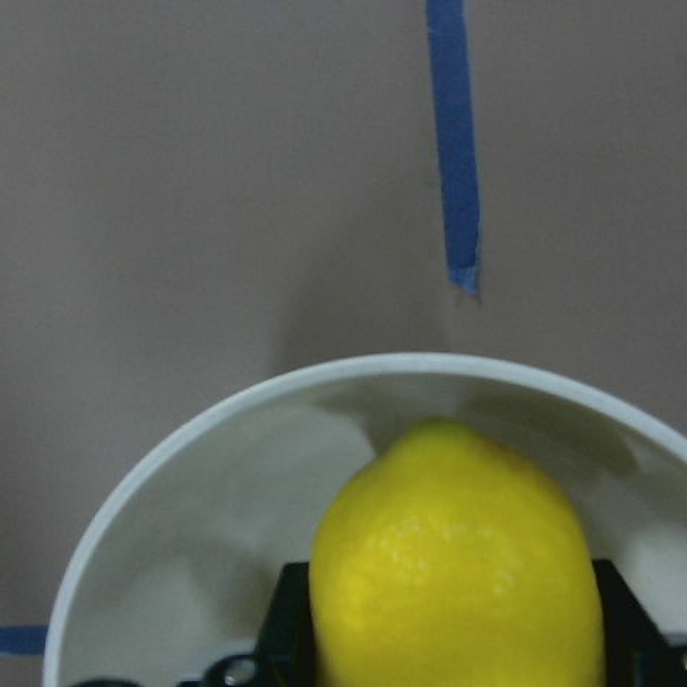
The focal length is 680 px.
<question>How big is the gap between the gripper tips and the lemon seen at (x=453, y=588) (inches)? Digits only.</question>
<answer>1.5</answer>
